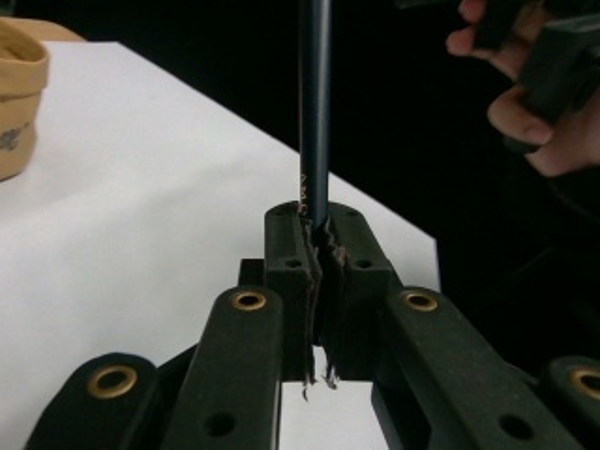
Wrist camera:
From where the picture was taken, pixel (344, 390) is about 0.242 meters away.
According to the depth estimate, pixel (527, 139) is 0.224 meters from the camera.
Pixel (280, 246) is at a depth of 0.087 meters.
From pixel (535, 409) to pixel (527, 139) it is 0.206 meters.
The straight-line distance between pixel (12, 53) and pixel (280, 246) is 0.246 meters.
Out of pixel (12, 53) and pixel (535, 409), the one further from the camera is pixel (12, 53).
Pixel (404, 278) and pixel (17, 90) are 0.344 meters apart.
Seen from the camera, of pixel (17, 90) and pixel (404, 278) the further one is pixel (404, 278).
